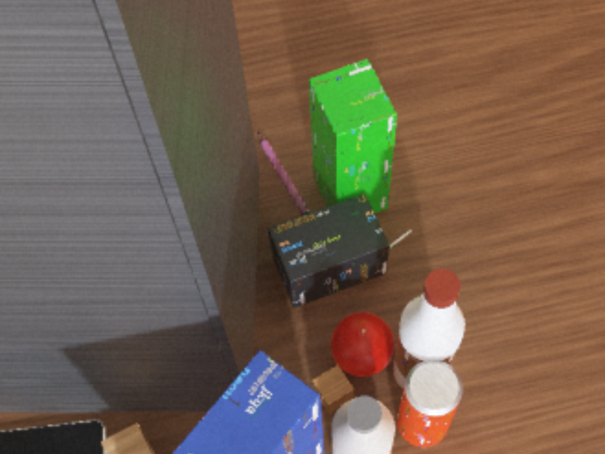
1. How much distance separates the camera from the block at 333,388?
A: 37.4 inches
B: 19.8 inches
A
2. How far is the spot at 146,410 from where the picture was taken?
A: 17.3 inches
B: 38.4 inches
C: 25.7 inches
B
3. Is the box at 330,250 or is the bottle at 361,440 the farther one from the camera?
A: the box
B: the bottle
A
